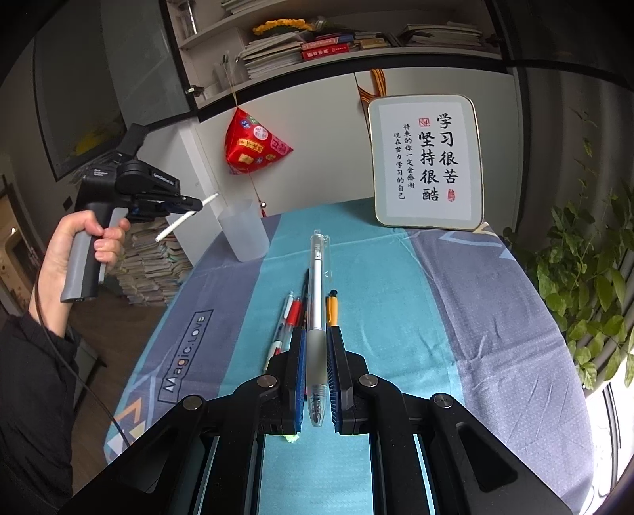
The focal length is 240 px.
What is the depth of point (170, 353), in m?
0.299
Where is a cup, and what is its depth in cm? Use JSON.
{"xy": [241, 222], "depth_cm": 39.4}
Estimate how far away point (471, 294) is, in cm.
25.4
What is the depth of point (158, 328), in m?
0.353
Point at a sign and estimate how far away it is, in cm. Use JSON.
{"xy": [426, 145], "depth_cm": 33.9}
